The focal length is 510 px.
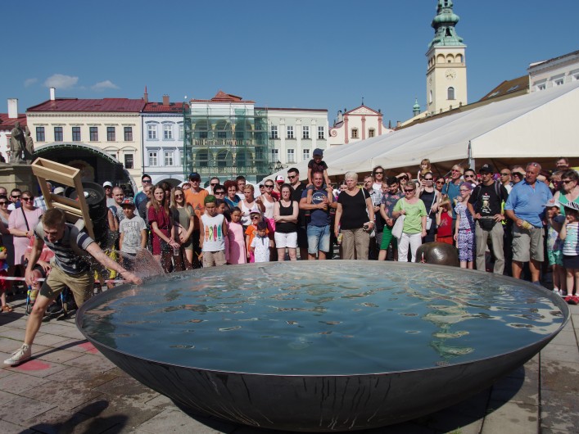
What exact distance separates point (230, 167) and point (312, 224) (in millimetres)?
58431

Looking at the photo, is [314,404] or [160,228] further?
[160,228]

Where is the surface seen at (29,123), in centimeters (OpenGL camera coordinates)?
(-3242, 1167, -6387)

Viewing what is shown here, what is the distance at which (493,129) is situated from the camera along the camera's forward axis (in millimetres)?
10595

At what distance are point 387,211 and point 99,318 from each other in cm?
653

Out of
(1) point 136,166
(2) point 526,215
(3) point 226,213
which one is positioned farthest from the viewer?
(1) point 136,166

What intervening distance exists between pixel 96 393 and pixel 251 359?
168 centimetres

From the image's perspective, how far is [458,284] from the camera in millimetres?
5546

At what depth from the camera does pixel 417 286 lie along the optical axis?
5.67 metres

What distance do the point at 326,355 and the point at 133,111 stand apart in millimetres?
66670

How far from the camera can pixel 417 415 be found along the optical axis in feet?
10.1

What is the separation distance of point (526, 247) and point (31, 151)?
889 inches

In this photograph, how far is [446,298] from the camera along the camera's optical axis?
512cm

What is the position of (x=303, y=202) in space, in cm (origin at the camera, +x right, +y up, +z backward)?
(25, 26, -924)

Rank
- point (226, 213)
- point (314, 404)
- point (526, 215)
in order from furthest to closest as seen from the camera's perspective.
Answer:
point (226, 213)
point (526, 215)
point (314, 404)

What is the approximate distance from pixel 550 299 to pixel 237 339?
273 cm

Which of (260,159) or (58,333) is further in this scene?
(260,159)

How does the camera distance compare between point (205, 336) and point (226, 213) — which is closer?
point (205, 336)

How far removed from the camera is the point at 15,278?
22.6 ft

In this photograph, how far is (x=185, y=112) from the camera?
216 feet

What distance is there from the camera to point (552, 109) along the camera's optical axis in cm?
1099

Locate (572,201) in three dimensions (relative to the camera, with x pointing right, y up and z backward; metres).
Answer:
(4.14, 0.22, -7.54)

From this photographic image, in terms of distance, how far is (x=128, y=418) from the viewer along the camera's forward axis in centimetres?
371
